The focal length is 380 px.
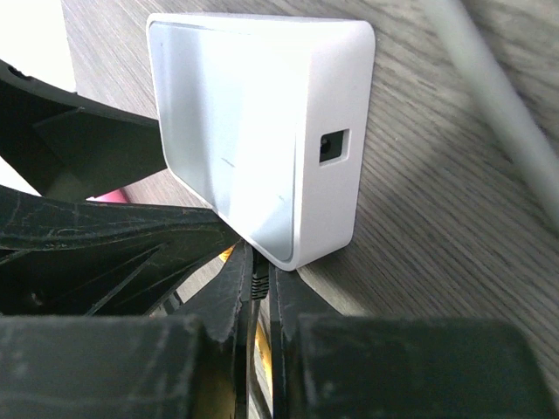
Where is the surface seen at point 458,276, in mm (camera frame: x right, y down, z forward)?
(44, 16, 93)

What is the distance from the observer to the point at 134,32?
231 millimetres

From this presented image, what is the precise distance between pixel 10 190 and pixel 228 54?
0.070 m

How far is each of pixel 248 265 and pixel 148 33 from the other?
10.2 cm

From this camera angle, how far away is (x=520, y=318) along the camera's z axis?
0.083 metres

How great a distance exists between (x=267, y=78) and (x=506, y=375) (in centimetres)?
8.2

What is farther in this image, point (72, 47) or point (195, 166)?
point (72, 47)

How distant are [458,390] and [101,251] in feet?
0.387

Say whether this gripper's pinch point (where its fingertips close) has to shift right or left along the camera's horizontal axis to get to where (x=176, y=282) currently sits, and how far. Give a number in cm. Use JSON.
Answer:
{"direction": "left", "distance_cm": 3.5}

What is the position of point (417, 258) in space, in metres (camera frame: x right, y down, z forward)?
(0.037, 0.013, 0.102)

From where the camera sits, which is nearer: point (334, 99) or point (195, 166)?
point (334, 99)

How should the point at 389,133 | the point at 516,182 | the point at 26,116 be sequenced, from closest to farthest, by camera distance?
the point at 516,182 → the point at 389,133 → the point at 26,116

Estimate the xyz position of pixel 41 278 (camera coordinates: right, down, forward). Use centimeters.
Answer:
(-7.6, 2.2, 11.7)

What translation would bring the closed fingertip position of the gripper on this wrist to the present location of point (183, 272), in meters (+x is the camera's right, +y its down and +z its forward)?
(-0.032, 0.008, 0.003)

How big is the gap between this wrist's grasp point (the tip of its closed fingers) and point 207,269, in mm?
106

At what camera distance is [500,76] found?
7.1 centimetres

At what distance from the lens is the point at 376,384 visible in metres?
0.031

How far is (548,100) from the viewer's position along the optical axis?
67 mm

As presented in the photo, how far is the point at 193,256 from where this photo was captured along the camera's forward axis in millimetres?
148

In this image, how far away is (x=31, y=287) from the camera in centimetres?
11.7

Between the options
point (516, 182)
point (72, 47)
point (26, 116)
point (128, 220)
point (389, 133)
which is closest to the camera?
point (516, 182)

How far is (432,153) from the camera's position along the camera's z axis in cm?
8.9

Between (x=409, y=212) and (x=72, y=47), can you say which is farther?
(x=72, y=47)

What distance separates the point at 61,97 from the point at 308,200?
0.121 meters

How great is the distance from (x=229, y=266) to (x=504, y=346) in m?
0.091

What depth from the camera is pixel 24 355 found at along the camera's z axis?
32 millimetres

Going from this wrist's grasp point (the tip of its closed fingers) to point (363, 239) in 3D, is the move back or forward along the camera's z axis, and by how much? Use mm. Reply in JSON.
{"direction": "back", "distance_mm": 33}
